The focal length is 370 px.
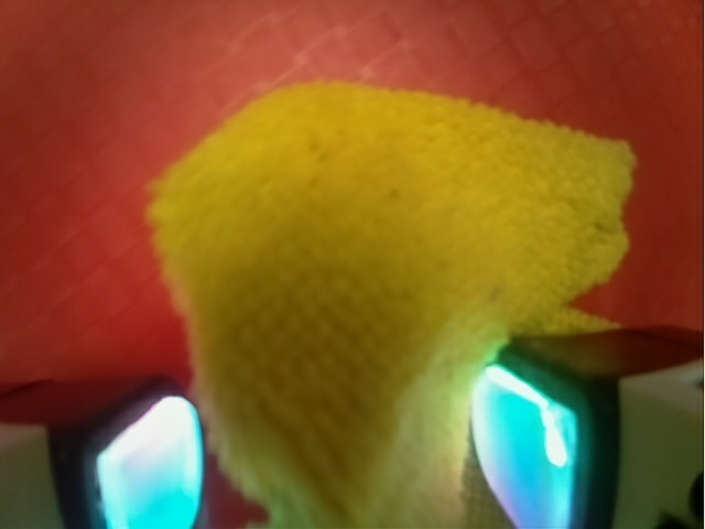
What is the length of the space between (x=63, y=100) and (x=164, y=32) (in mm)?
25

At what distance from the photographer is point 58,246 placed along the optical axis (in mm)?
73

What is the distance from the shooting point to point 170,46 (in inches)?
2.76

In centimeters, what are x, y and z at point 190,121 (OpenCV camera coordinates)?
(-3.0, -3.0, 7.3)

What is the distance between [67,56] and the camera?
0.068m

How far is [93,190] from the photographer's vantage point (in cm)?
7.2

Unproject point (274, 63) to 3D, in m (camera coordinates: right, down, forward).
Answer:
(-0.012, -0.042, 0.073)

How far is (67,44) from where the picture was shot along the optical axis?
68 mm

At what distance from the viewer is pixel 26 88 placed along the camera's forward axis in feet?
0.223

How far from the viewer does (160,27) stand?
0.227ft

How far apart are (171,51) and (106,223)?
1.47 inches

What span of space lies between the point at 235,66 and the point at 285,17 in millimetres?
14

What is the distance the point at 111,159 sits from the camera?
72mm

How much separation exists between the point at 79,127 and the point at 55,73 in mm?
13

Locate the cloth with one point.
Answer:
(375, 254)
